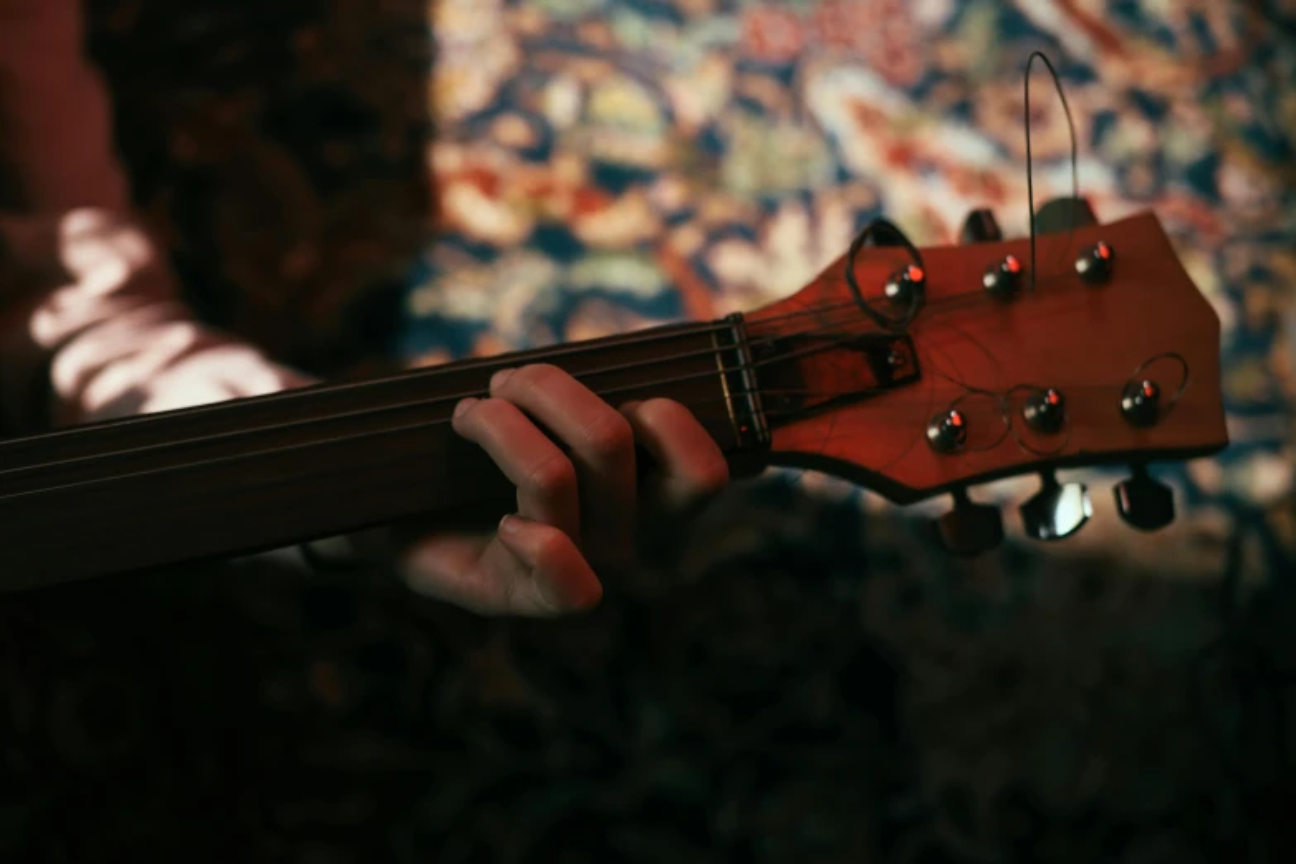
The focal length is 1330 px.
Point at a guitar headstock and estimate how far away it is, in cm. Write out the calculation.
Position in the image: (995, 371)
Opposite edges: (757, 378), (1217, 361)
Size in the image = √((1217 − 757)² + (378 − 361)²) = 460 px
Actual size ≈ 17.0 cm
Distance = focal length × actual size / size in the image = 1330 × 17.0 / 460 = 49.2 cm
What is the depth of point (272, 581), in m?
0.668
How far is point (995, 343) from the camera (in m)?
0.495
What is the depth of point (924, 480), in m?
0.484
